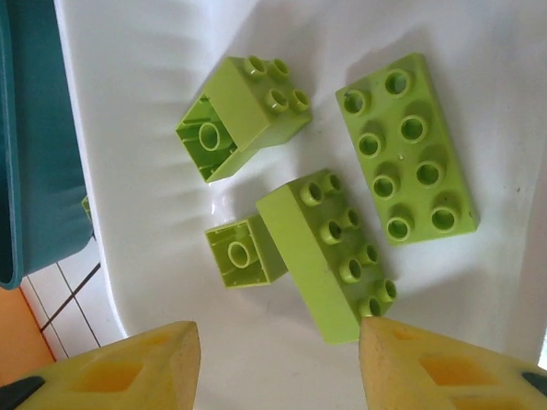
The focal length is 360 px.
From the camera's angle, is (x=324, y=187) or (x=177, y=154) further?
(x=177, y=154)

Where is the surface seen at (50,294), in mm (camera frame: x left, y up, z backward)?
(254, -102, -407)

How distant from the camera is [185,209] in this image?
198 mm

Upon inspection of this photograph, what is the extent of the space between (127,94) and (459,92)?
0.135 m

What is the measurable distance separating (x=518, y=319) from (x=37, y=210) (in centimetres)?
26.8

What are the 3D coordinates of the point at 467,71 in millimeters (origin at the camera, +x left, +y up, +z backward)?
(-65, 45, -121)

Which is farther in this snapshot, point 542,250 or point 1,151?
point 1,151

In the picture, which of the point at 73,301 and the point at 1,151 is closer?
the point at 1,151

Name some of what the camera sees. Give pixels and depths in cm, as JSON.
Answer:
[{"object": "teal tray", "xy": [21, 118], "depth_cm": 19.9}]

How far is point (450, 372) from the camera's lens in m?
0.071

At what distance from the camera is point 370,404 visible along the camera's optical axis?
0.085 meters

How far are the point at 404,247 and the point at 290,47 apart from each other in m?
0.098

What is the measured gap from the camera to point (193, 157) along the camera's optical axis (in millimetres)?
173

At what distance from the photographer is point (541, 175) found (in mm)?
116

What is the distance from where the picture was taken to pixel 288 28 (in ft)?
0.508

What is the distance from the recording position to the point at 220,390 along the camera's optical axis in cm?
16.3

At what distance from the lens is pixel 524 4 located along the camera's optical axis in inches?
4.27

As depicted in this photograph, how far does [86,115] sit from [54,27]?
8.7 cm
